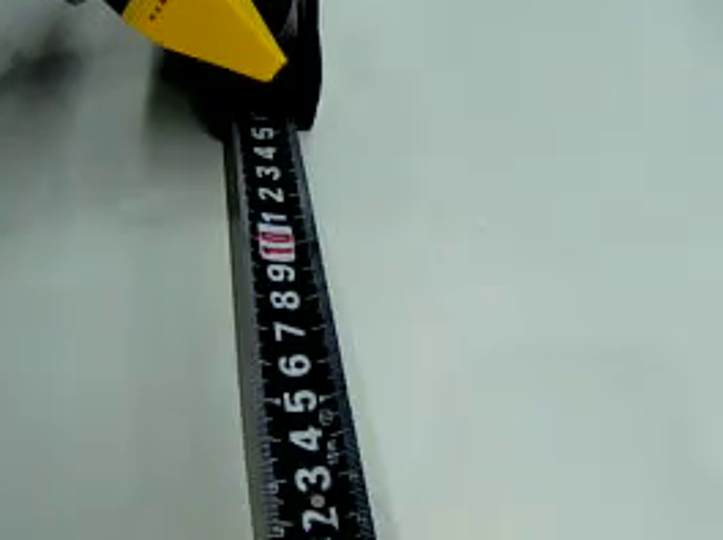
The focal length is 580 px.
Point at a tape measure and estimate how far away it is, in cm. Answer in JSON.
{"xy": [304, 456], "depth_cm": 12.9}
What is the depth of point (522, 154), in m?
0.199
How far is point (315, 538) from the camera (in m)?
0.117
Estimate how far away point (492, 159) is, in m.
0.197
